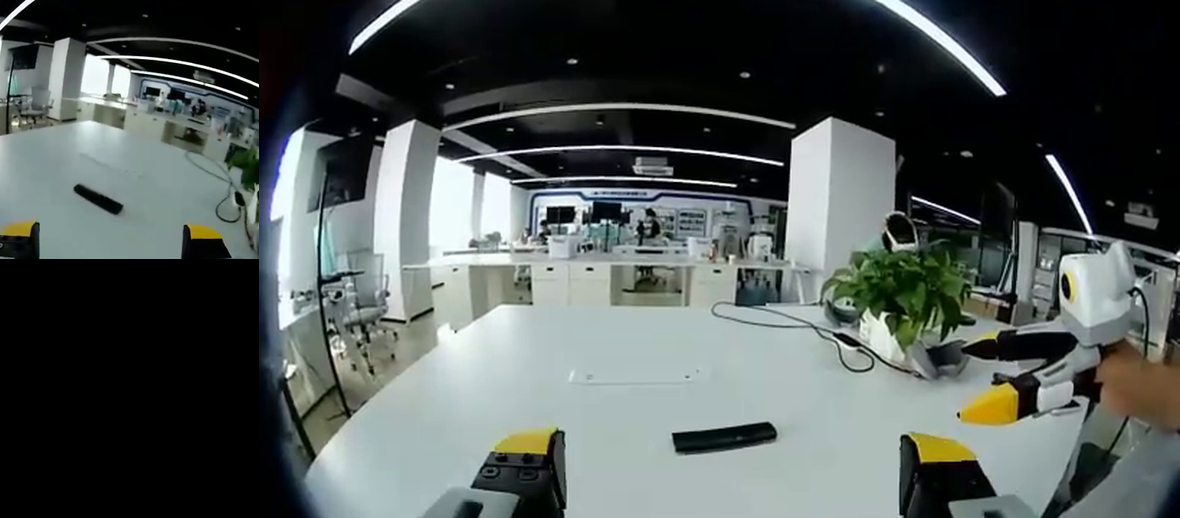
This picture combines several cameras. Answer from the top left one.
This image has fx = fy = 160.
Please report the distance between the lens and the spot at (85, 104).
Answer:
12.0 ft
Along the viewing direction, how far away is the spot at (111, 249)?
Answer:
0.8 ft
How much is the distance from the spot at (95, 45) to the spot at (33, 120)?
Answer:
10.4 ft
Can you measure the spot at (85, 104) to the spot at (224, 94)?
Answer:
15.5 ft
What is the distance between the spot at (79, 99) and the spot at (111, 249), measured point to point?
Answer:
13.2 ft
